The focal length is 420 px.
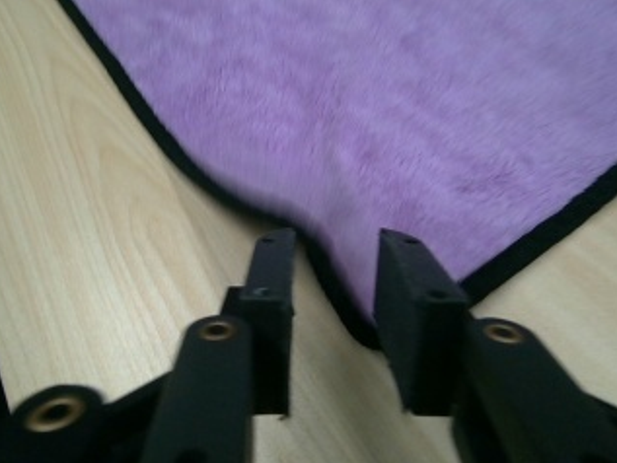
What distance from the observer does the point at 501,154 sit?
7.04 inches

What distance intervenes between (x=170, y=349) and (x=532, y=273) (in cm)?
12.9

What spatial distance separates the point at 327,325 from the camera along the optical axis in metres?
0.144

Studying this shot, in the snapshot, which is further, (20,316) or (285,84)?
(285,84)

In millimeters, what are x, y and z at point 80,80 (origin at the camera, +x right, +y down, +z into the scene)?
(-122, -81, 221)

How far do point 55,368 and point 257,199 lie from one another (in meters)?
0.094

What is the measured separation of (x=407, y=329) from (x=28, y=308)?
0.146 meters

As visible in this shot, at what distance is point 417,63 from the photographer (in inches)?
8.11

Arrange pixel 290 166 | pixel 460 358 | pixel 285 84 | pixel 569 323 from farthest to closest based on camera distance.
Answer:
pixel 285 84 > pixel 290 166 > pixel 569 323 > pixel 460 358

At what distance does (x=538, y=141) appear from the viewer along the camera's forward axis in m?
0.181

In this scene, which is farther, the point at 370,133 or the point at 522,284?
the point at 370,133

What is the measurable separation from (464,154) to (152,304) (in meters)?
0.138

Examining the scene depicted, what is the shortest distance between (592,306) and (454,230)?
5.1 centimetres

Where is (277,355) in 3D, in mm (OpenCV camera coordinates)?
(-5, 21, 71)

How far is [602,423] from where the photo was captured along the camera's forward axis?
0.051 meters

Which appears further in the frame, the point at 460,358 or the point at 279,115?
the point at 279,115

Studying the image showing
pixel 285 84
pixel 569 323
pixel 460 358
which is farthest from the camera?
pixel 285 84

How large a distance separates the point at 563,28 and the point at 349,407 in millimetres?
213

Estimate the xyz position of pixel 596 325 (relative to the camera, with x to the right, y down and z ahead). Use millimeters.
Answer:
(94, 31, 141)

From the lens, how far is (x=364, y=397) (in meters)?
0.132

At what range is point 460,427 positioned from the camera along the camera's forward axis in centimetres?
7.1

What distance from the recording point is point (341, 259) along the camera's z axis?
15.5 centimetres

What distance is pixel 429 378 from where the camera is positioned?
75 millimetres
